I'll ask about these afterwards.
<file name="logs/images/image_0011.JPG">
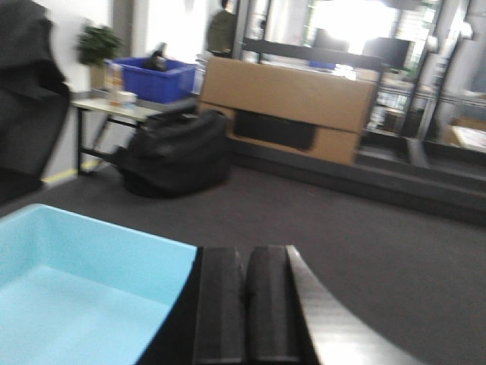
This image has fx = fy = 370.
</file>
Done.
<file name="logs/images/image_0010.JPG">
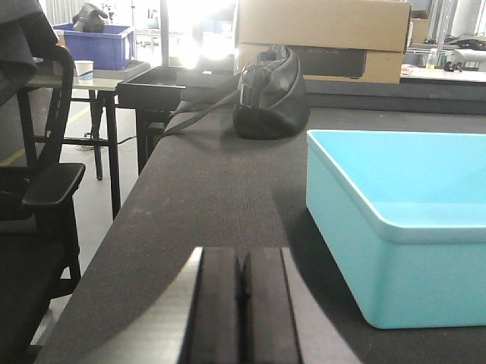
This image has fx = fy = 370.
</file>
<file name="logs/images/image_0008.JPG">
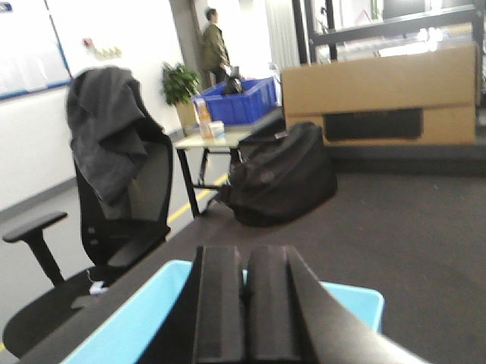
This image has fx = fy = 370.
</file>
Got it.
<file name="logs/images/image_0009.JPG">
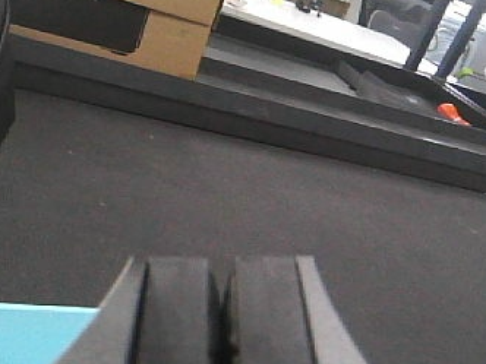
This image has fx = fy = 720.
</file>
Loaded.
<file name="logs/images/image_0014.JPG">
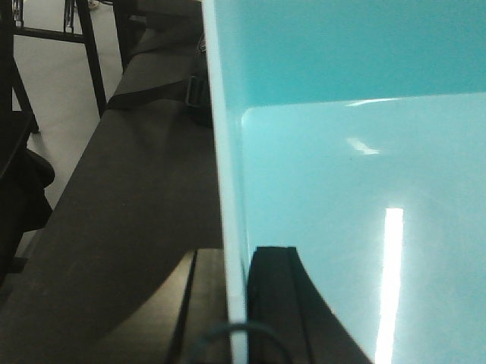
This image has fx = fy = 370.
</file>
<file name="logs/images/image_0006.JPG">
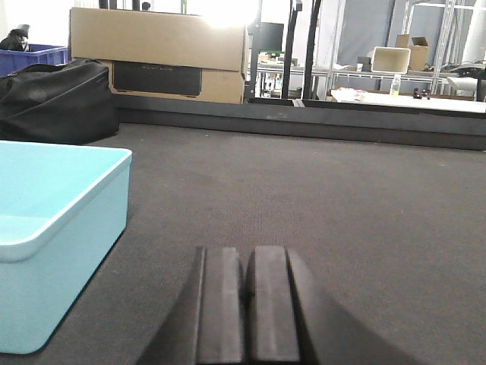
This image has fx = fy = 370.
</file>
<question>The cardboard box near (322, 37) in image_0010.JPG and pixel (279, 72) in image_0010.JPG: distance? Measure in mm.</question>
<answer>roughly 314 millimetres</answer>
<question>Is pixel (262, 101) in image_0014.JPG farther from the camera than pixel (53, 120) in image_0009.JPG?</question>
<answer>no</answer>
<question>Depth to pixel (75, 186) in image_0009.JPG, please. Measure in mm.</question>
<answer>roughly 856 millimetres</answer>
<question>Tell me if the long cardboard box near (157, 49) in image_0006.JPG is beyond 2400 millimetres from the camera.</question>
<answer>no</answer>
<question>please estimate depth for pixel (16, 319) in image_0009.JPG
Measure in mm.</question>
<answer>roughly 495 millimetres</answer>
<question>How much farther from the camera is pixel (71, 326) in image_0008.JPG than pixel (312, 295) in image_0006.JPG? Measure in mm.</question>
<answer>572 millimetres</answer>
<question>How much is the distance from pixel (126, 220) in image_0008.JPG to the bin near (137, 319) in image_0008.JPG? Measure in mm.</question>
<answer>roughly 924 millimetres</answer>
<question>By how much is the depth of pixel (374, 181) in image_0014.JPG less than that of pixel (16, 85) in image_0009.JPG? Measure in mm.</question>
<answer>827 millimetres</answer>
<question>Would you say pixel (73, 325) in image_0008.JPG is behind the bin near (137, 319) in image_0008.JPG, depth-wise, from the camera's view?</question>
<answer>yes</answer>
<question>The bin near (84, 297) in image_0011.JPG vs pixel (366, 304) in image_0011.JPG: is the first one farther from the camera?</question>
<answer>no</answer>
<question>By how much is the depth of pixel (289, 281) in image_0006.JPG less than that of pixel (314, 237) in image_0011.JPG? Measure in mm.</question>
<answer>697 millimetres</answer>
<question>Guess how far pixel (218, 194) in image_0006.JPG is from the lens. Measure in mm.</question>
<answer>roughly 624 millimetres</answer>
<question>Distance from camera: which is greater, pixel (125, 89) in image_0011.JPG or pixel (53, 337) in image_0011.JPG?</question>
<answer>pixel (125, 89) in image_0011.JPG</answer>
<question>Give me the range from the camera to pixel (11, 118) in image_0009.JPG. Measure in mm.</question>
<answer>roughly 826 millimetres</answer>
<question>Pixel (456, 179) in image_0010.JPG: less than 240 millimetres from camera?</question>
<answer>no</answer>
